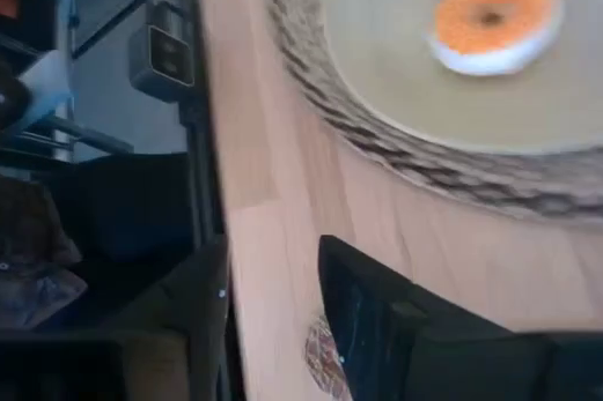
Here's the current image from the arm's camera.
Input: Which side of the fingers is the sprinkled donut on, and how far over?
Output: Right 10 centimetres
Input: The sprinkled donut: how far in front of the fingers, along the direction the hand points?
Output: 8 centimetres
